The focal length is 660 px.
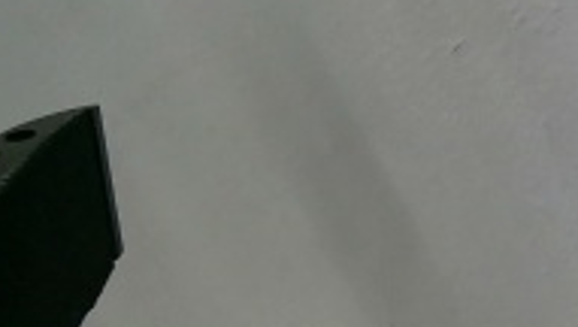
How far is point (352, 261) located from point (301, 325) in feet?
0.086

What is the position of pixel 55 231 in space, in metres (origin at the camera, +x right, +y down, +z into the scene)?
(-0.029, 0.008, 0.086)

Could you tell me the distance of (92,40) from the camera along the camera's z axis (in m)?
0.208

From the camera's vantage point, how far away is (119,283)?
0.215m

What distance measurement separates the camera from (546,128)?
0.680 feet

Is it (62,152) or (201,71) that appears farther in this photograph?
(201,71)

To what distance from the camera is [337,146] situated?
0.209 metres

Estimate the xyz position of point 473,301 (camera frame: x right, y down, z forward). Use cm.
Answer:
(6.1, 4.5, 21.3)

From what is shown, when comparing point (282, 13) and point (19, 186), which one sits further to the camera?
point (282, 13)

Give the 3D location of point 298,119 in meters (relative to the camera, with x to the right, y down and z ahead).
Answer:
(0.003, -0.014, 0.209)

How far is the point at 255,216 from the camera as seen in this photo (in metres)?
0.212

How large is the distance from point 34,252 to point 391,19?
14.9cm

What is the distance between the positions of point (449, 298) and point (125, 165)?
11.2cm

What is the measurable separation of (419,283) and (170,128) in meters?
0.093

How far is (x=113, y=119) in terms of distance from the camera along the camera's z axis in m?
0.210

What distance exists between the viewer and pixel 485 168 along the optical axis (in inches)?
8.23

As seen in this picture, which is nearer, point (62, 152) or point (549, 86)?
point (62, 152)

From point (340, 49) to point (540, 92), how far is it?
0.067 m

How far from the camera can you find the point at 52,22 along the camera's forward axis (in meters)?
0.208

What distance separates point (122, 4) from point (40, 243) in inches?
5.45

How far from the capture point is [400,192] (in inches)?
8.28
